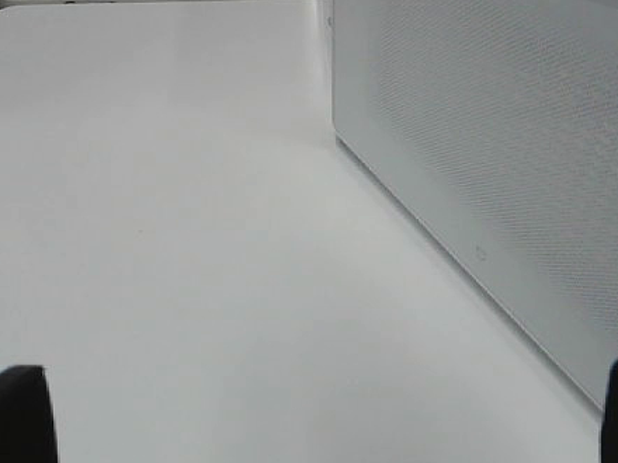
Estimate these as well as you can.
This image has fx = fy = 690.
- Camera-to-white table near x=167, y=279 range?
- About 458 millimetres.
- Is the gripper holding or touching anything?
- No, the gripper doesn't appear to be holding or touching anything.
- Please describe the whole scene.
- A plain white surface with nothing on it fills most of the view. On the right, a light grey panel with a finely perforated or dotted texture stands along it. Dark gripper tips show at the lower left and right edges.
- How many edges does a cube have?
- A cube has twelve edges.
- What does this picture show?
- It shows an empty white surface beside a grey textured panel, seen from between the dark tips of a gripper.
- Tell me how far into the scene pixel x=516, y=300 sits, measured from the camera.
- About 418 millimetres.
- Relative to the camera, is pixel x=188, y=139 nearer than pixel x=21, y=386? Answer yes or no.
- No.
